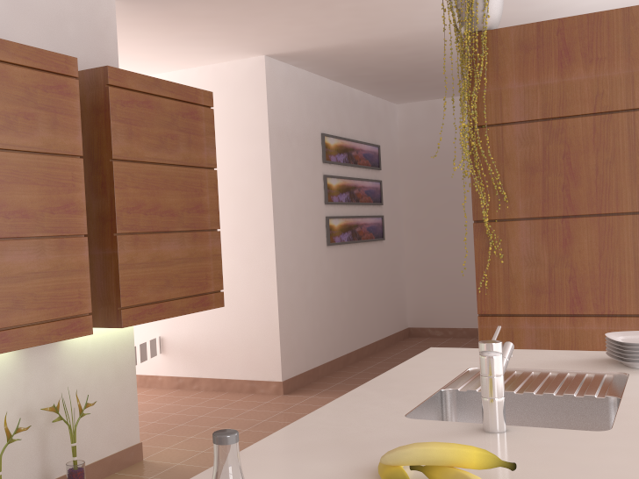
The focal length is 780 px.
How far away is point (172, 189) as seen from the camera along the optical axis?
12.8 ft

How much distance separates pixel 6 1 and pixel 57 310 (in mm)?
1439

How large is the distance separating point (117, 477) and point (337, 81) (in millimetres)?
4138

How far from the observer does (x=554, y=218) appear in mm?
3256

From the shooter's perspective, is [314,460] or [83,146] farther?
[83,146]

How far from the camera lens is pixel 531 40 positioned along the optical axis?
3.25 metres

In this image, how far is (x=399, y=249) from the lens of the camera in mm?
8293

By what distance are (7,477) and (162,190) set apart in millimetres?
1503

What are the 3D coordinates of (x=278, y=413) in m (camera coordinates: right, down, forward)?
(-0.27, 1.15, 5.14)

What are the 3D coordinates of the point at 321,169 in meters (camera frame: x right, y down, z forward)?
(0.02, -0.58, 6.53)

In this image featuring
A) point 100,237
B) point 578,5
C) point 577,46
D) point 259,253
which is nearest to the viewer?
point 577,46

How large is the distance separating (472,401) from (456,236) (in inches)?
252

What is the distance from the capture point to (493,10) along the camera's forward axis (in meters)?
3.30

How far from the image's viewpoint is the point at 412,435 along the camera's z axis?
1.50 meters

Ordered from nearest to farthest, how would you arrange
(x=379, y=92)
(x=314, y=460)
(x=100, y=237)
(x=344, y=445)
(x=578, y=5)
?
(x=314, y=460)
(x=344, y=445)
(x=100, y=237)
(x=578, y=5)
(x=379, y=92)

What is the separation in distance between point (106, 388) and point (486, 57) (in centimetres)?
243

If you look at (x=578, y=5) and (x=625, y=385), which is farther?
(x=578, y=5)

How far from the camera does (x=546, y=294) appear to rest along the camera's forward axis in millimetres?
3259

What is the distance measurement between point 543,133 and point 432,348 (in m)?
1.19

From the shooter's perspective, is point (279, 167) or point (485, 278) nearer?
point (485, 278)

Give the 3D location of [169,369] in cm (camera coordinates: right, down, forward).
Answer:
(-119, 104, 613)

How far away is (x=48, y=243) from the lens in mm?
3100

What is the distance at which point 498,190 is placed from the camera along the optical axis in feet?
10.9
